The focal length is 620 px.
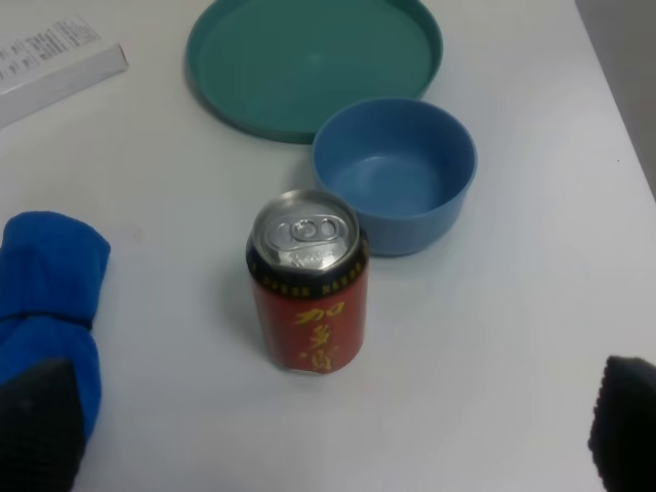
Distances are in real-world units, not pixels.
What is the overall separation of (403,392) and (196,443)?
0.127 m

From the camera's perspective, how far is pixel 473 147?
0.427m

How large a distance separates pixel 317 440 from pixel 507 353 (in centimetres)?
13.3

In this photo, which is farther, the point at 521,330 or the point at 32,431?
the point at 521,330

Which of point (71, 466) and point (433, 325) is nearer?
point (71, 466)

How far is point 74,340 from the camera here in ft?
1.191

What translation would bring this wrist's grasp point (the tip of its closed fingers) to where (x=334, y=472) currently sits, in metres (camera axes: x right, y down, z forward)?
(0.001, 0.096, 0.234)

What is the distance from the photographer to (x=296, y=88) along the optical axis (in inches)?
21.42

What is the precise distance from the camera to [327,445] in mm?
362

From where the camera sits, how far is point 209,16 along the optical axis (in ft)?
1.921

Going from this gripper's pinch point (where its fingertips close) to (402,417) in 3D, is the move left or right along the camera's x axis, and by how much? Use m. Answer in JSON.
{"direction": "right", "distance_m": 0.041}

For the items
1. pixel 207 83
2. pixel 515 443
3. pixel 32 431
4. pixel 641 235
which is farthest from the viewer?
pixel 207 83

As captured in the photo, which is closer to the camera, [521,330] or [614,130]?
[521,330]

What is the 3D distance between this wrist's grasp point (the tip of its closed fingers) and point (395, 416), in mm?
264

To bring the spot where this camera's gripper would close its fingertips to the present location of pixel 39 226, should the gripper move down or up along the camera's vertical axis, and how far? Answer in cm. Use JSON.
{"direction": "up", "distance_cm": 4.5}

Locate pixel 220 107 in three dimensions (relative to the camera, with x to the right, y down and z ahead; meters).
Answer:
(-0.087, -0.119, 0.516)

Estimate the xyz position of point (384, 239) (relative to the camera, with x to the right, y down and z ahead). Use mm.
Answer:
(40, -7, 411)

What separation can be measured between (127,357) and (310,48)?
0.331 meters

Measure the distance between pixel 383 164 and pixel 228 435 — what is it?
23.3 centimetres

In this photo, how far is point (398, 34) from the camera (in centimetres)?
58.6

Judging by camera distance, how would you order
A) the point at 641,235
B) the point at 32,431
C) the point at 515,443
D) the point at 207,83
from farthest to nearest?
the point at 207,83, the point at 641,235, the point at 515,443, the point at 32,431

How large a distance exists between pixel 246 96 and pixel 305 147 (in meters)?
0.079

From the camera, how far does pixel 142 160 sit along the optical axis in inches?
19.59

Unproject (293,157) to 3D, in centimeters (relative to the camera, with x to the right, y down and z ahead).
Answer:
(-2.6, -7.5, 49.8)

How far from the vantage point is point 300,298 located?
0.301 meters

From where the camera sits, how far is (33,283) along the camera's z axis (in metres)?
0.366

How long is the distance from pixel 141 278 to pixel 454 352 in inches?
8.59
